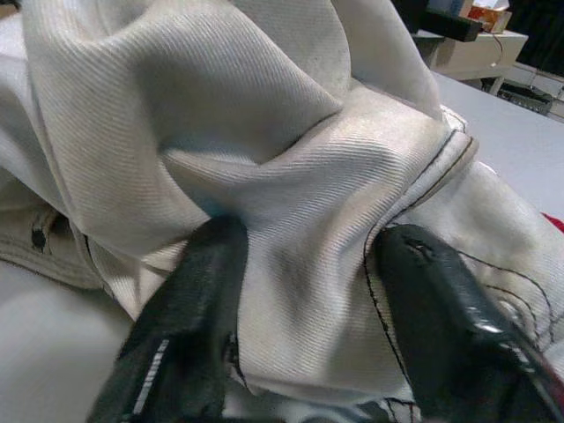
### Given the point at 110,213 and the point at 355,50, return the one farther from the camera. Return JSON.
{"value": "point at 355,50"}

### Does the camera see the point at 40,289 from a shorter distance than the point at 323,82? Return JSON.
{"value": false}

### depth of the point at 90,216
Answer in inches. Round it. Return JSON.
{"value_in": 3}

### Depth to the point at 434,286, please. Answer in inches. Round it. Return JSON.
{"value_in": 3}

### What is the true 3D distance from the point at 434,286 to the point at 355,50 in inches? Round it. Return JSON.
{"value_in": 3}

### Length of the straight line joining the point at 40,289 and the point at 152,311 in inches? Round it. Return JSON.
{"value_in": 5}

